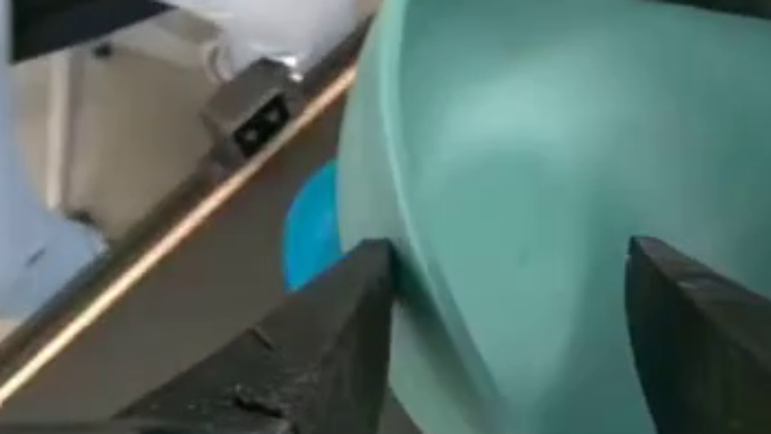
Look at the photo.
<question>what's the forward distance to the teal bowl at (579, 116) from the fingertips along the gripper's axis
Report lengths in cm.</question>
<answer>Estimated 10.7cm.</answer>
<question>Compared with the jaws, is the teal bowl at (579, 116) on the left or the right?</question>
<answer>Easy: right.</answer>
